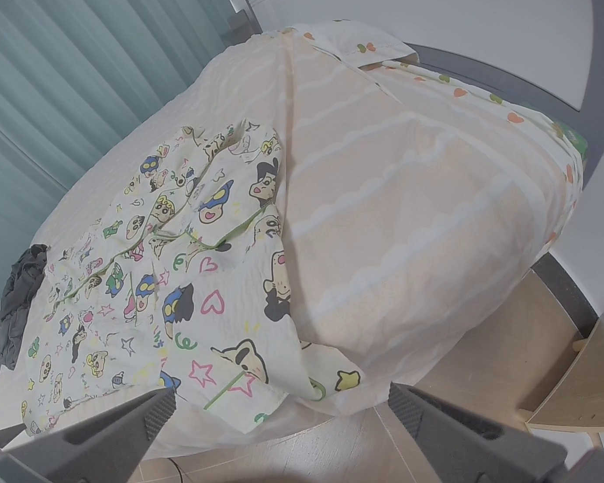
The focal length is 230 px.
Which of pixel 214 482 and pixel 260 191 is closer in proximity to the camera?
pixel 260 191

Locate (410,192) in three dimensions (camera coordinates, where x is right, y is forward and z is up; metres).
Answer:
(0.102, 0.207, 0.048)

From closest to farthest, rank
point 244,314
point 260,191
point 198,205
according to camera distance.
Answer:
point 244,314 < point 260,191 < point 198,205

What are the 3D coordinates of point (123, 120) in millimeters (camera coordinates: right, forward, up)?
(-1166, 1181, 878)

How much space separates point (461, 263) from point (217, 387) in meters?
0.22

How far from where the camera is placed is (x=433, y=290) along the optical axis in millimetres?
170

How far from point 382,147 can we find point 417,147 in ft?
0.13

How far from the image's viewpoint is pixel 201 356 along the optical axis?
15.6 cm

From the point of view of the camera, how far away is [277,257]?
185mm

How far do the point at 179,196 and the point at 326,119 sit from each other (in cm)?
24.2

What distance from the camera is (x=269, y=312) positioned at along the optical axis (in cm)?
15.6

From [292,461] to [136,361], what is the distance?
1.612ft

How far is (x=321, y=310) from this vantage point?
0.571ft

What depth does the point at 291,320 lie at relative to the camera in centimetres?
14.9

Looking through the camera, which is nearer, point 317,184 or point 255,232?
point 255,232

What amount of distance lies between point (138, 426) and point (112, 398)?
217mm

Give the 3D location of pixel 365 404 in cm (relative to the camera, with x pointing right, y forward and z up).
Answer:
(9.1, 25.3, -21.3)

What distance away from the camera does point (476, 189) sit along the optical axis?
0.621 ft

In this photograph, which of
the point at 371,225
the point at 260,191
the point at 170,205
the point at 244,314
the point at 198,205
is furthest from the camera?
the point at 170,205

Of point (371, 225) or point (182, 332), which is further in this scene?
point (371, 225)

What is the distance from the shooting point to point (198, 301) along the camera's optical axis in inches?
6.49

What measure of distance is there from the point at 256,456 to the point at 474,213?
0.67 metres

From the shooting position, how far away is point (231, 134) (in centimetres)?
32.0
